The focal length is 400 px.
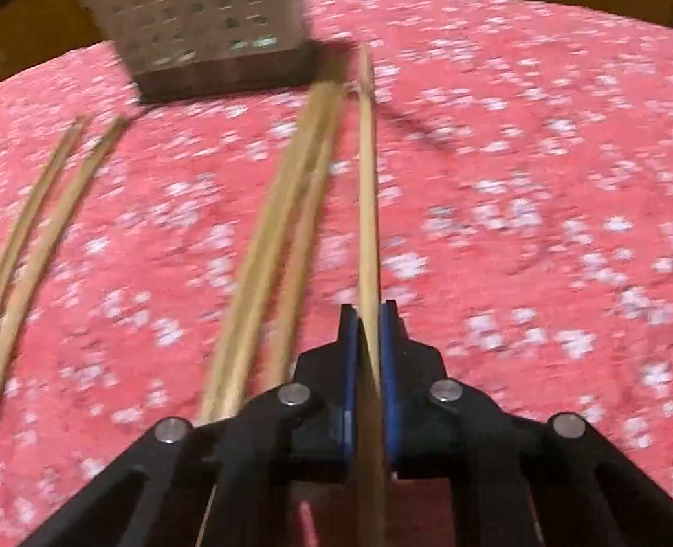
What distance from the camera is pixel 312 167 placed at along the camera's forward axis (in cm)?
17.6

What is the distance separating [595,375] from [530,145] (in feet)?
0.369

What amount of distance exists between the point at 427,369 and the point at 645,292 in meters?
0.103

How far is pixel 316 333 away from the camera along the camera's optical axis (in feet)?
0.445

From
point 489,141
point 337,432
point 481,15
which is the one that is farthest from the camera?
point 481,15

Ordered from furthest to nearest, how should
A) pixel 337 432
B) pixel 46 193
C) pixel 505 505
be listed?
pixel 46 193 > pixel 337 432 > pixel 505 505

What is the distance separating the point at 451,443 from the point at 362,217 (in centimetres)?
10.4

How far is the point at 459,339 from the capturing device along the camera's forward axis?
12.7 cm

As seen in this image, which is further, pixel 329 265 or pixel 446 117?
pixel 446 117

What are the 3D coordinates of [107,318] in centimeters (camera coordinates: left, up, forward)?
(9.9, -2.2, 15.1)

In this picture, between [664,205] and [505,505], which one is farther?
[664,205]

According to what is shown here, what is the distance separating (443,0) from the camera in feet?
0.859

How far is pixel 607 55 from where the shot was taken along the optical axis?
20.4cm

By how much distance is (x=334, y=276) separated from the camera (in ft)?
0.480

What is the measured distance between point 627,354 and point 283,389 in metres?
0.115

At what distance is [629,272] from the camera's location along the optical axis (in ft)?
0.410

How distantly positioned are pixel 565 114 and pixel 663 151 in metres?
0.062

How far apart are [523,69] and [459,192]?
0.387 ft

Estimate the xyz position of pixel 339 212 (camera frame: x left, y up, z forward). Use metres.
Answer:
(-0.001, 0.025, 0.162)

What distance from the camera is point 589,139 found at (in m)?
0.164

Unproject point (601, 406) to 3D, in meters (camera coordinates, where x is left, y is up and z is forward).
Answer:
(-0.085, -0.047, 0.104)

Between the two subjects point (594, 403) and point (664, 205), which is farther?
point (664, 205)

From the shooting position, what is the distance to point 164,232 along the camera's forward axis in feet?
0.558
